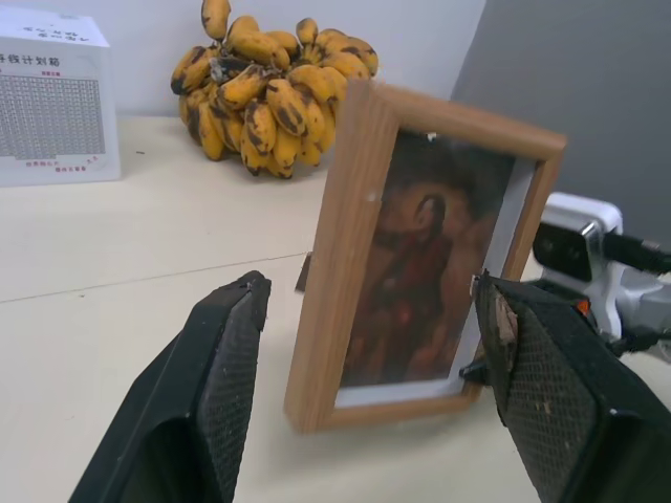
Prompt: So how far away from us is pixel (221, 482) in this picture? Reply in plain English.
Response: It's roughly 6.7 centimeters from the lens.

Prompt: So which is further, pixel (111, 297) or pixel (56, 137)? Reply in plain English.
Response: Pixel (56, 137), I'd say.

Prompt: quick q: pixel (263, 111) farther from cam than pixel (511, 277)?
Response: Yes

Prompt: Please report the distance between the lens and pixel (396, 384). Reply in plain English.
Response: Depth: 21.1 centimeters.

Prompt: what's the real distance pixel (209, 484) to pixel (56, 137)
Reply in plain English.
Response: That's roughly 45.5 centimeters.

